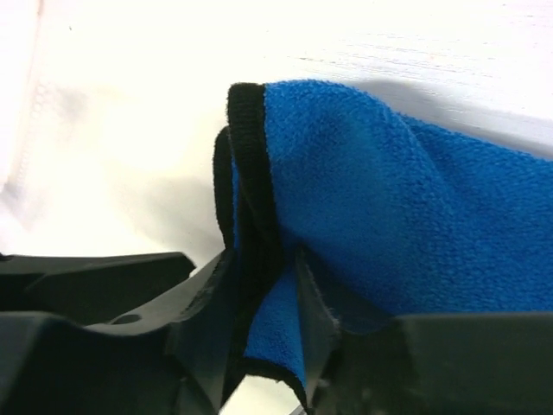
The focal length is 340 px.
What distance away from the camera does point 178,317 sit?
74 mm

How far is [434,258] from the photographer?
0.332 feet

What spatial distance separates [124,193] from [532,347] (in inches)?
9.36

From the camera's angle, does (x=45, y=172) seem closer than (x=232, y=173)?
No

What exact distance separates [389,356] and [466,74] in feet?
0.286

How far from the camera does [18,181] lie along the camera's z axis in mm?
349

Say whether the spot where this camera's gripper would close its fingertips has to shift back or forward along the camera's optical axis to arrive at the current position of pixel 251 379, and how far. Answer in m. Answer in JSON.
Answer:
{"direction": "forward", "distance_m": 0.074}

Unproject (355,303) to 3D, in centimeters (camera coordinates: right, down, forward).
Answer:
(1.9, 2.3, 8.4)

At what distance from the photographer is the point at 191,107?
0.534ft

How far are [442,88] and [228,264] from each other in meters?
0.089

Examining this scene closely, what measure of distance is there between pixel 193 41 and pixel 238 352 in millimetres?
140

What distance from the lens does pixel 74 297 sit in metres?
0.158

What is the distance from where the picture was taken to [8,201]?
39.5 cm

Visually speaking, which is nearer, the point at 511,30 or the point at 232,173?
the point at 511,30

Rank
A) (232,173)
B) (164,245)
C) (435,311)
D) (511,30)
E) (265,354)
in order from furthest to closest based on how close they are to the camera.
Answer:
(164,245) > (265,354) > (232,173) > (435,311) > (511,30)

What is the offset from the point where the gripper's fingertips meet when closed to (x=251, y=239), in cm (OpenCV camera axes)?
(-0.5, -0.8, -1.7)

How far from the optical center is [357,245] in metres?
0.114

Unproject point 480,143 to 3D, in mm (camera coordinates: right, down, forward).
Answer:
(56, -18, 93)

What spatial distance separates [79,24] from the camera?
191 millimetres

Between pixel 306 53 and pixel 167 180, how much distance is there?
113 millimetres

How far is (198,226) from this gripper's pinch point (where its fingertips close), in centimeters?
6.2

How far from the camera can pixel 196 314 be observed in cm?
8.0

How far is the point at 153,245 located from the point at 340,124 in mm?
177

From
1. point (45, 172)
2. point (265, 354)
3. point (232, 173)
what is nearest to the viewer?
point (232, 173)

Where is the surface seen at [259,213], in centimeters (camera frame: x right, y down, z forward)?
(-0.7, 0.1, 12.1)

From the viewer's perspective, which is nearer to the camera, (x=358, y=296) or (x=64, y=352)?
(x=64, y=352)

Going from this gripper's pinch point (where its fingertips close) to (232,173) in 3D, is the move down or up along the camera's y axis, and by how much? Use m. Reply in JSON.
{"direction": "up", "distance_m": 0.033}
